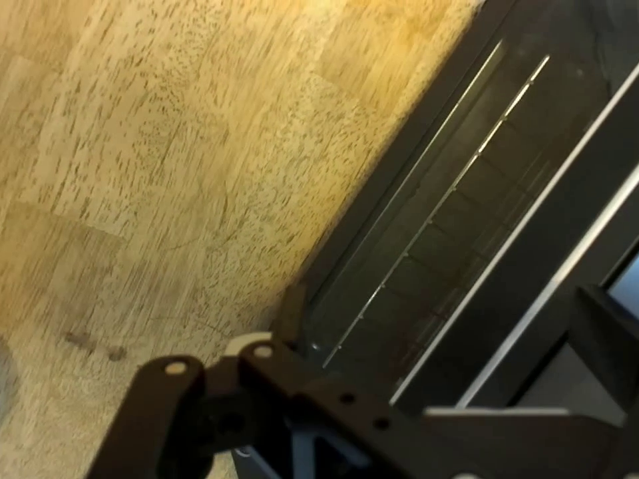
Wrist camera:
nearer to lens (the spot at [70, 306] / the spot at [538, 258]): the spot at [538, 258]
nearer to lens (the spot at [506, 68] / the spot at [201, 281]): the spot at [506, 68]
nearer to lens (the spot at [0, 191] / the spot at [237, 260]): the spot at [0, 191]
